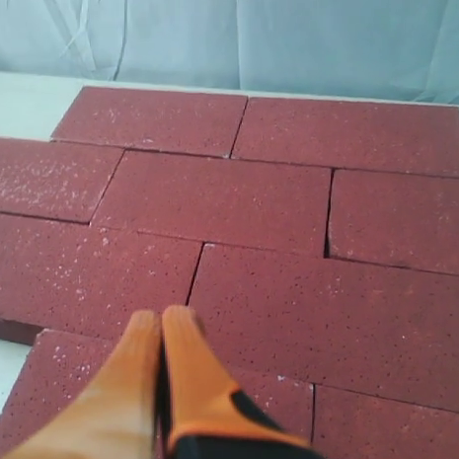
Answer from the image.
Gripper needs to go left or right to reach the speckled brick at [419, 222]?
right

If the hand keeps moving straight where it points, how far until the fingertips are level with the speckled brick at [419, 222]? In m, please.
0.321

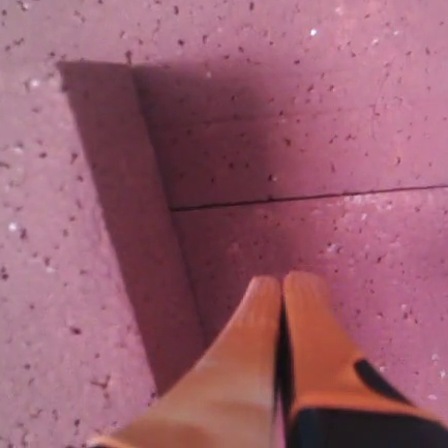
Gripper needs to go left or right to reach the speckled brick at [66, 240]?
left

